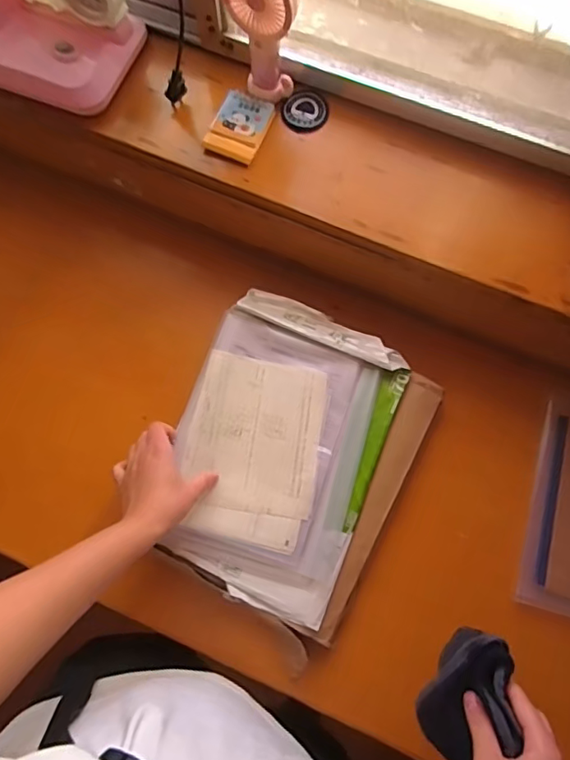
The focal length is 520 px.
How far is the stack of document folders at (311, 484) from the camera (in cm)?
62.5
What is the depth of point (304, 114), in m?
0.651
